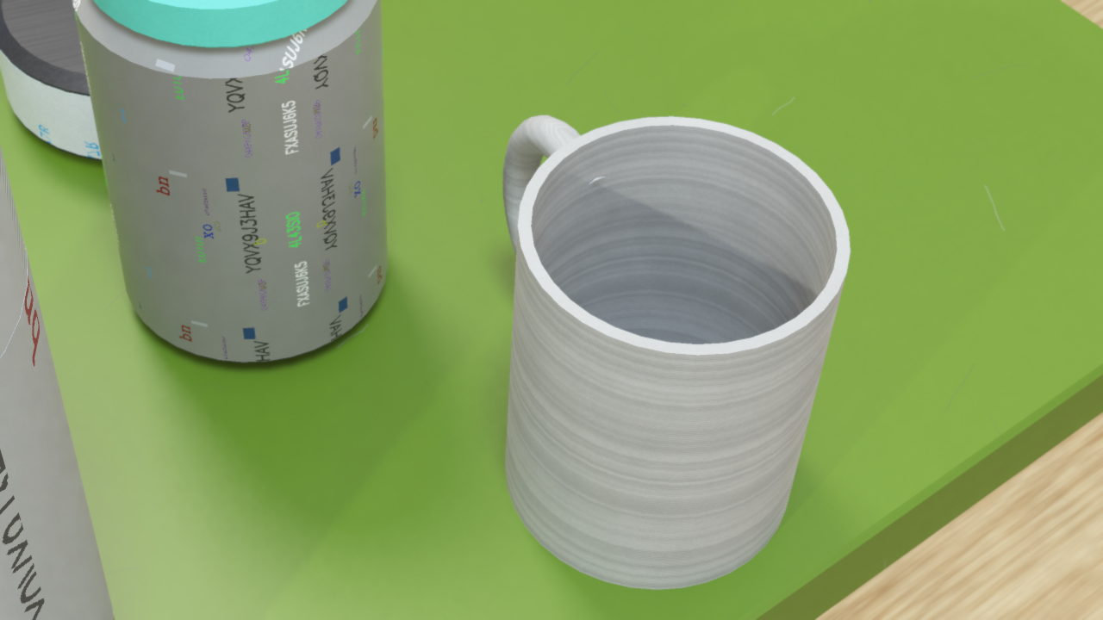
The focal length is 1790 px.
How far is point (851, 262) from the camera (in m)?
0.538
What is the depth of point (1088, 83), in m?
0.600
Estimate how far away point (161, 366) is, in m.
0.497
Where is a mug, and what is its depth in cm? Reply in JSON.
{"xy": [646, 414], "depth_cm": 40.5}
